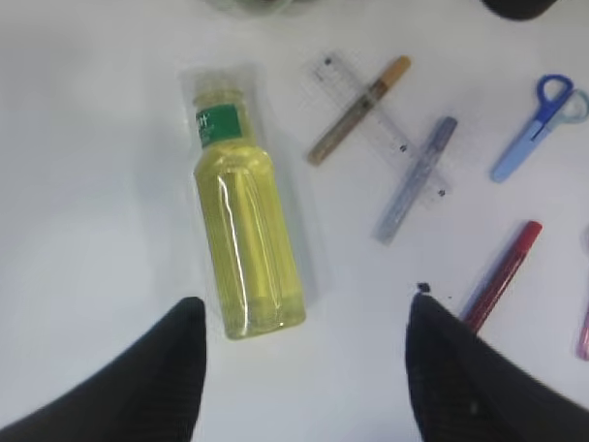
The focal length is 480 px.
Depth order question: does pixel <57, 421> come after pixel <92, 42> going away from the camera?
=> no
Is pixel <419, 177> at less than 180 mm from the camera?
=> no
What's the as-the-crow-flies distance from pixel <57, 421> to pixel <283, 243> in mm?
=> around 279 mm
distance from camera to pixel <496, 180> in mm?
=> around 420 mm
